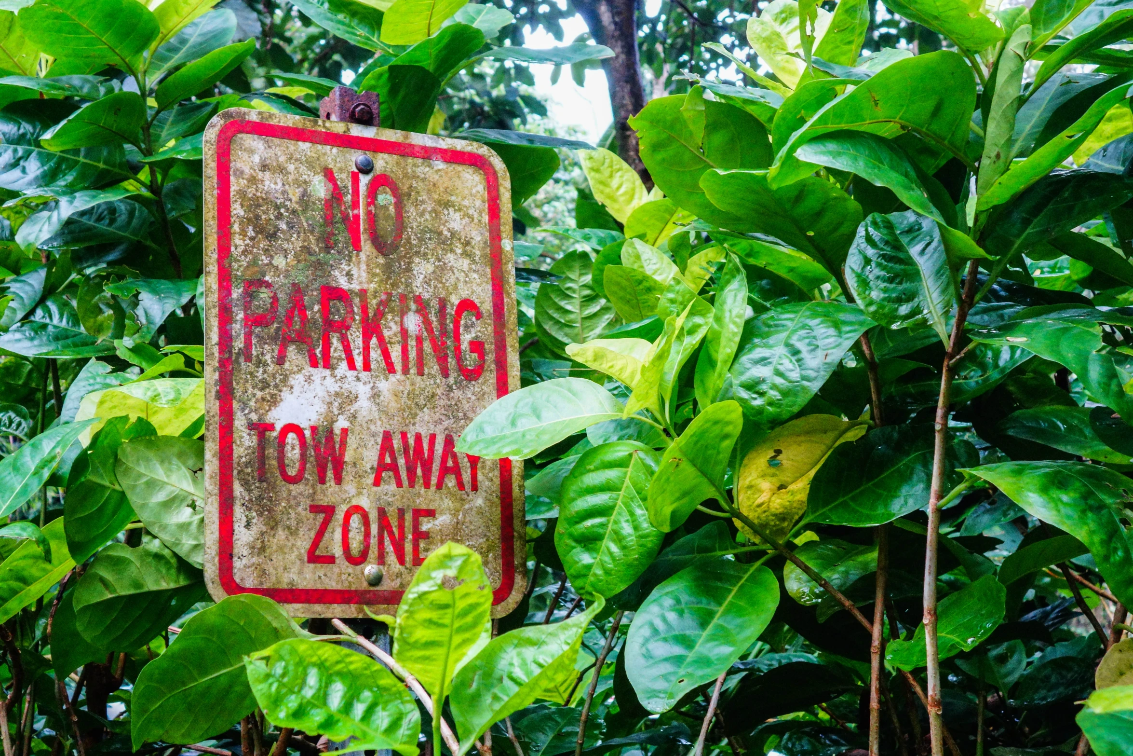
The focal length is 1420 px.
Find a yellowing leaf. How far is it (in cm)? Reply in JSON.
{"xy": [788, 471], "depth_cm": 135.5}
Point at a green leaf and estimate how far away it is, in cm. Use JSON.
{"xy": [894, 110], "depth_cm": 122.9}
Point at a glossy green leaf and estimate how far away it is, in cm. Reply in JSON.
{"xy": [882, 475], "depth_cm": 134.2}
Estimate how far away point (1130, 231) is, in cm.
150.6
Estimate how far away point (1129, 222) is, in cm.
150.2
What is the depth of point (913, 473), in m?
1.33
